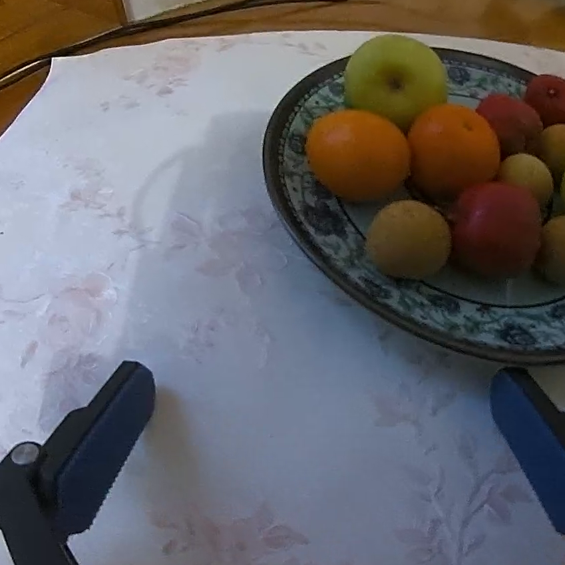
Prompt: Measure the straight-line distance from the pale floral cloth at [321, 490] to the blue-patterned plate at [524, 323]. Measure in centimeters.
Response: 7.8 centimeters

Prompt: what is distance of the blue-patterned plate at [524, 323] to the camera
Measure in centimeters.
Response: 11.5 centimeters

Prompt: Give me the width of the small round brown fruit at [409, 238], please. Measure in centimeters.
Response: 2.5 centimeters

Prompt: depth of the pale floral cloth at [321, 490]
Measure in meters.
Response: 0.095 meters

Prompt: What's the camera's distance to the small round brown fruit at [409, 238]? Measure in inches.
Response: 4.5 inches

